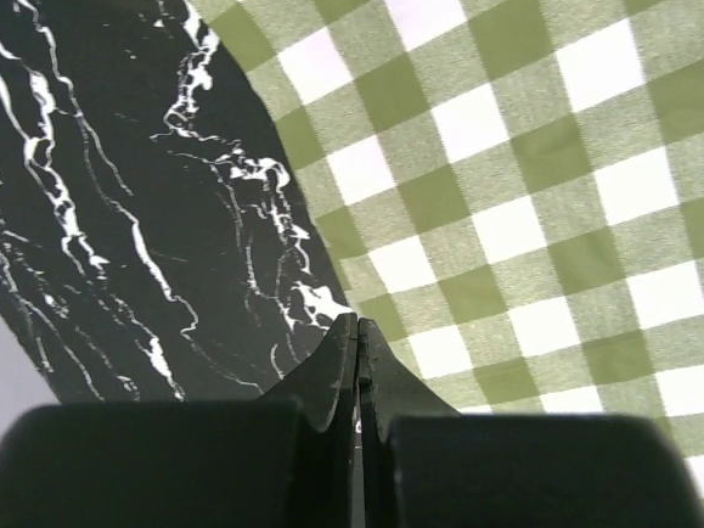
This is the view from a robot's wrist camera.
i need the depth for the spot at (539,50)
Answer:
Somewhere near 6.9 inches.
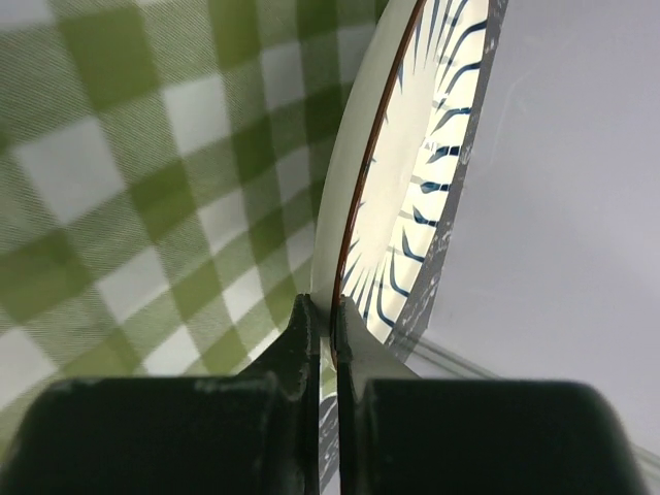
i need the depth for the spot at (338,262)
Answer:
Somewhere near 4.9 inches.
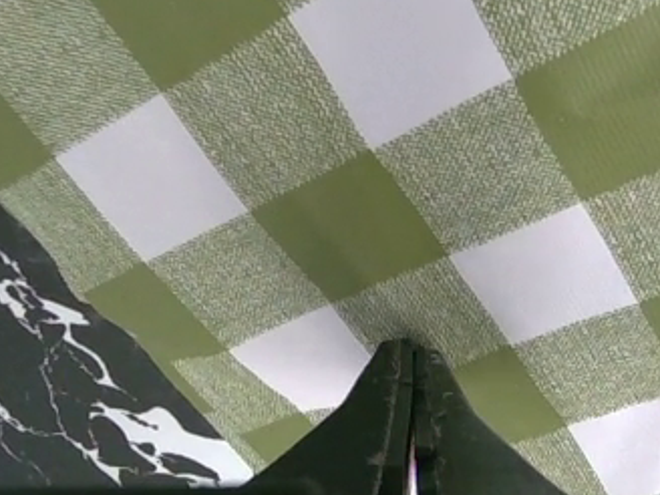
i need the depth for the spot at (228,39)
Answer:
Somewhere near 4.8 inches.
